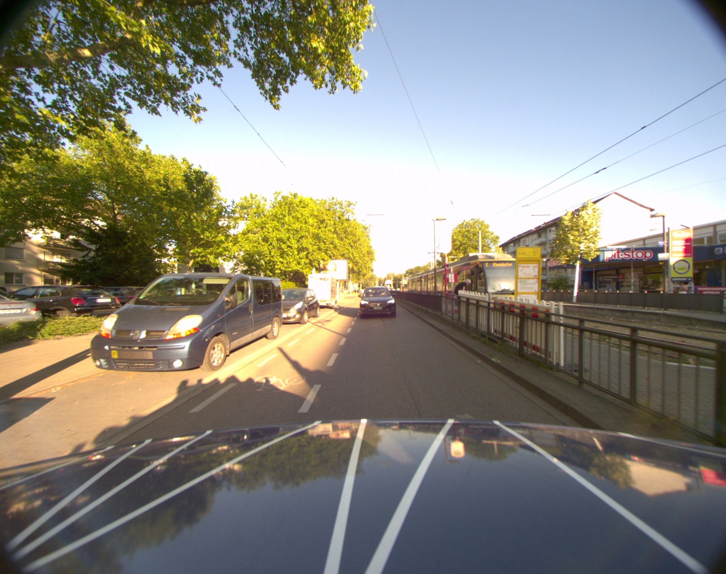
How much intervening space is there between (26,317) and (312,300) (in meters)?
8.73

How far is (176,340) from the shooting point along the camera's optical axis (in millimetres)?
4317

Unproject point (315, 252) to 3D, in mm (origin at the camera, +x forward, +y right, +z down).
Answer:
(31466, -5862, -4191)

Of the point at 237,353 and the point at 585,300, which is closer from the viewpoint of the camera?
the point at 237,353

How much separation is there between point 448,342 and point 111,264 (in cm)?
3183

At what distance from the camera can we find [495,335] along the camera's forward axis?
601cm

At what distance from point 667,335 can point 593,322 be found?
3333mm

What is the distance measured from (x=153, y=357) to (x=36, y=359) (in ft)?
14.0

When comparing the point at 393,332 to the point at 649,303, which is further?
the point at 649,303

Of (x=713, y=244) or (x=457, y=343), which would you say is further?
(x=713, y=244)

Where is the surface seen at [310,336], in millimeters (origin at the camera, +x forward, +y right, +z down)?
(9241, -1886, 1786)

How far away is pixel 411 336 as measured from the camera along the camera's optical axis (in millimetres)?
8731

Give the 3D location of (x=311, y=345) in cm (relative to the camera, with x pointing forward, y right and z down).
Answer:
(771, -155, 176)

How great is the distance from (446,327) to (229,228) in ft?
40.2

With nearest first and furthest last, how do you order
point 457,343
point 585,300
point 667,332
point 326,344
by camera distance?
1. point 457,343
2. point 326,344
3. point 667,332
4. point 585,300

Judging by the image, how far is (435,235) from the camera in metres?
12.2

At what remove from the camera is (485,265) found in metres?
13.7

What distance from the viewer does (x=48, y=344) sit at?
6736mm

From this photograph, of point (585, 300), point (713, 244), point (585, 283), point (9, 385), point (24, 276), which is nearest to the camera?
point (9, 385)

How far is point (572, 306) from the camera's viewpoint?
16012 millimetres

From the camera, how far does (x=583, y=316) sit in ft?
43.4

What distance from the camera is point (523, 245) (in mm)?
68544

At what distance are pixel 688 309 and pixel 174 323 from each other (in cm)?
1867
